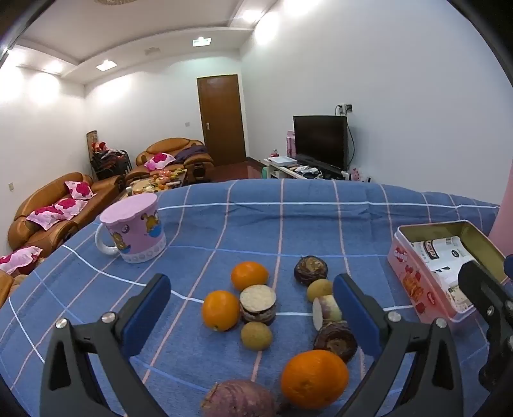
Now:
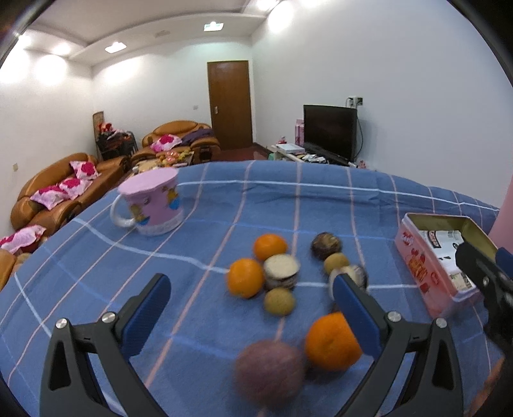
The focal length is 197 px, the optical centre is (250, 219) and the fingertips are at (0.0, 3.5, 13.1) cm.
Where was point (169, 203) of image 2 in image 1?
[148, 231]
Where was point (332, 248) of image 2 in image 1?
[316, 273]
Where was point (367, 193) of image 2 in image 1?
[356, 207]
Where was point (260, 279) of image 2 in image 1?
[237, 312]
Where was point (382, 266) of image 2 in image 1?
[373, 286]
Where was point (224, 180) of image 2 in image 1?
[206, 203]
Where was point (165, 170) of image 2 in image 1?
[146, 196]
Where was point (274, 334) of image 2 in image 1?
[251, 369]
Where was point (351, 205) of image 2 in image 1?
[339, 221]
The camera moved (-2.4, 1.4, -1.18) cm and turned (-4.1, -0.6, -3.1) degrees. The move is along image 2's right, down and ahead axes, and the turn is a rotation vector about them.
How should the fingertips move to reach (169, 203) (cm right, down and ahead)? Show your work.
Same point in image 1: (148, 231)
Lens distortion: too large to triangulate
Depth by eye ~ 27.6 cm
Right of the camera ~ -12.2 cm
Down from the camera ~ -2.3 cm
Offset = (right, down, depth) - fingertips = (-12.2, -2.3, 27.6) - (0.0, 3.5, 13.1) = (-12.2, -5.8, 14.5) cm
Is that point where the fingertips would close? no
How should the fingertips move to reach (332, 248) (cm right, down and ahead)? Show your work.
Same point in image 1: (316, 273)
Lens distortion: too large to triangulate
Depth by eye ~ 21.1 cm
Right of the camera ~ 9.4 cm
Down from the camera ~ 3.4 cm
Offset = (right, down, depth) - fingertips = (9.4, 3.4, 21.1) - (0.0, 3.5, 13.1) = (9.4, -0.1, 8.0) cm
Is that point where the fingertips would close? no
